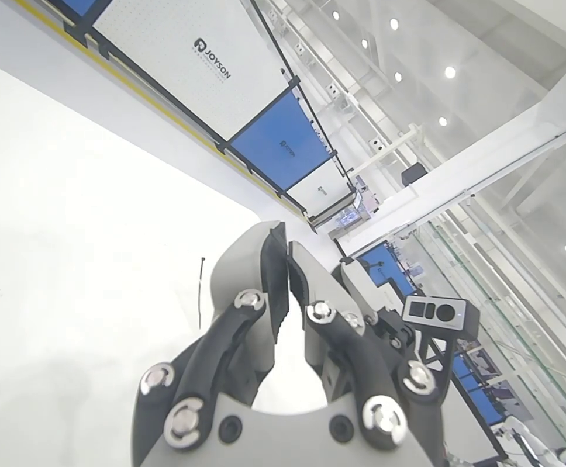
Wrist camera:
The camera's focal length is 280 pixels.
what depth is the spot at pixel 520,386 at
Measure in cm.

427.2

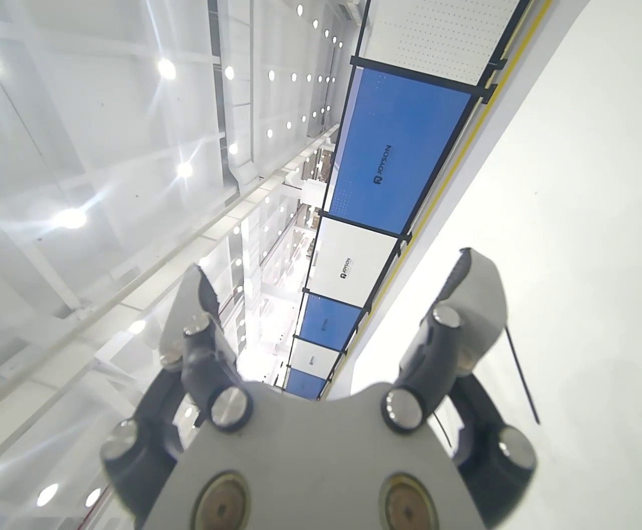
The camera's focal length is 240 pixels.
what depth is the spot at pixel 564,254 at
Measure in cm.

20.1

